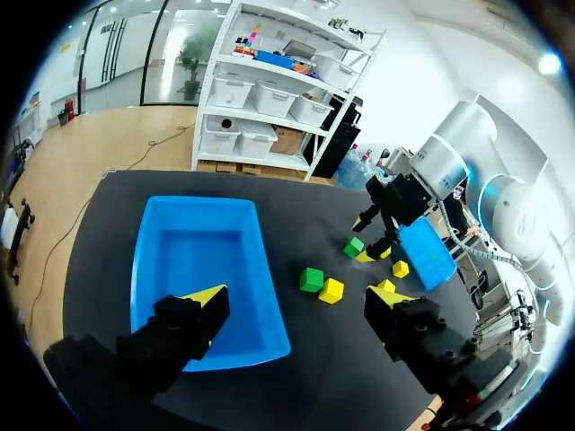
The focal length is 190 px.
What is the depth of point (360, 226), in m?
0.422
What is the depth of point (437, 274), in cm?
39.2
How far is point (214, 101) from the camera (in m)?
1.084
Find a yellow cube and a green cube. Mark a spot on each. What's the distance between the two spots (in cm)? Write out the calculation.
Yellow cube: pixel (332, 292), depth ≈ 28.8 cm
Green cube: pixel (312, 277), depth ≈ 29.3 cm
Offset across the image ≈ 4.2 cm
Depth offset = 29.3 − 28.8 = 0.5 cm
Distance = √(offset across the image² + depth offset²) = √(4.2² + 0.5²) = 4.2 cm
